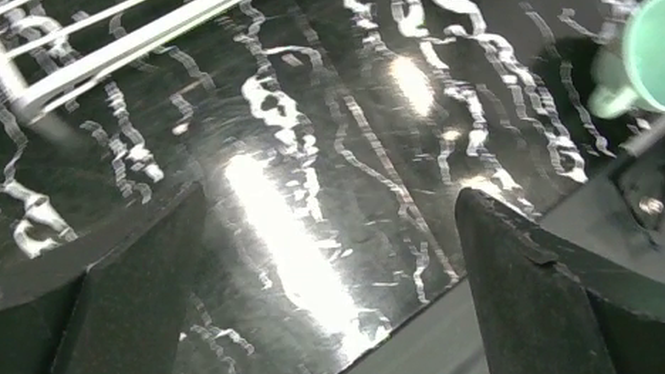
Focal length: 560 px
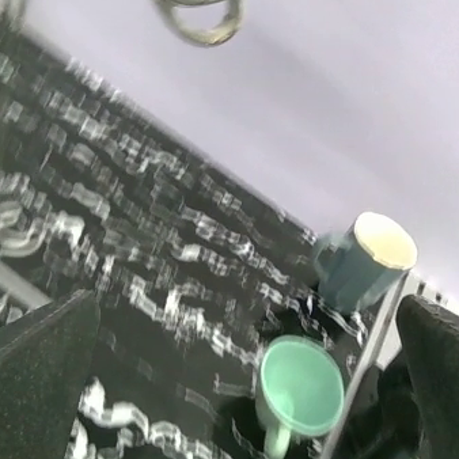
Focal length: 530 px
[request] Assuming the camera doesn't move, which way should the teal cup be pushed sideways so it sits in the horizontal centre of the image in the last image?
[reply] left
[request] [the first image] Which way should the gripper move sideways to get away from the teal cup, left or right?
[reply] left
